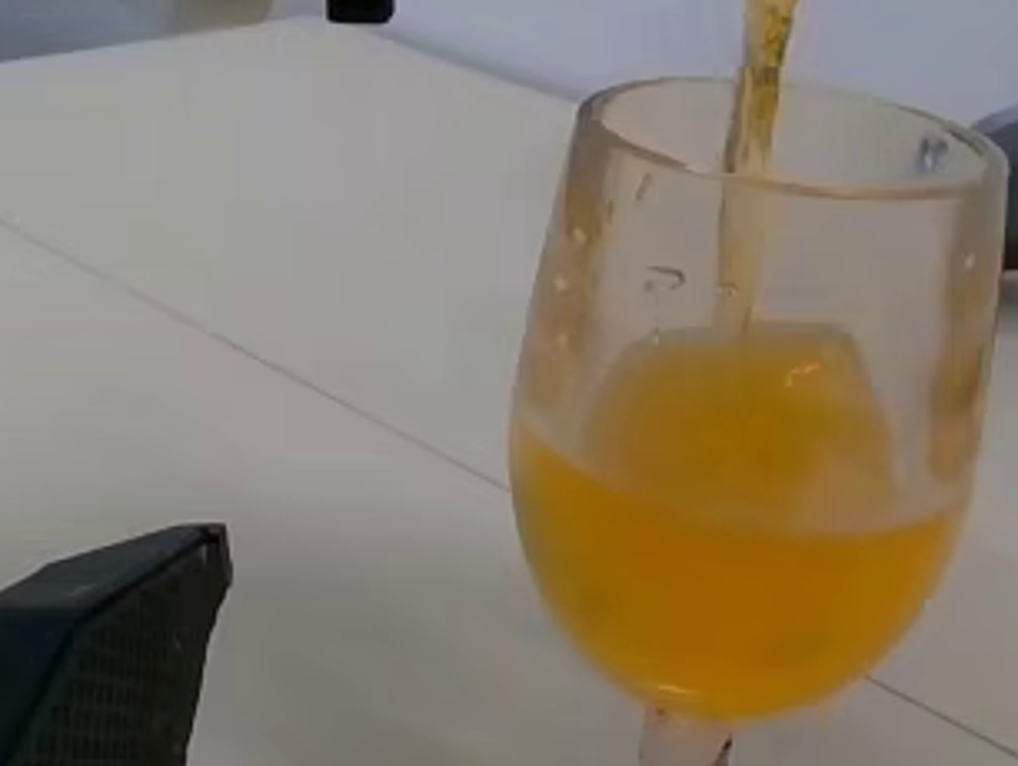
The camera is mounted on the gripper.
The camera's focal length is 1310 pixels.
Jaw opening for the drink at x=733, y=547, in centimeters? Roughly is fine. From the image, the width of the drink at x=733, y=547 is estimated at 6 cm.
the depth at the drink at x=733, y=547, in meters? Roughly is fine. From where the picture was taken, the drink at x=733, y=547 is about 0.18 m away.
